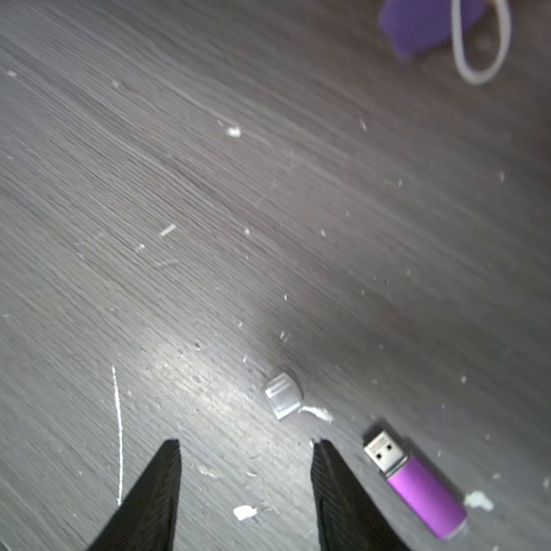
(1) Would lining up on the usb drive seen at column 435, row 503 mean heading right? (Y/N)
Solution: Y
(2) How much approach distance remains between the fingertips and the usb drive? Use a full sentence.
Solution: The gripper's remaining advance to be level with the usb drive is 1.4 centimetres.
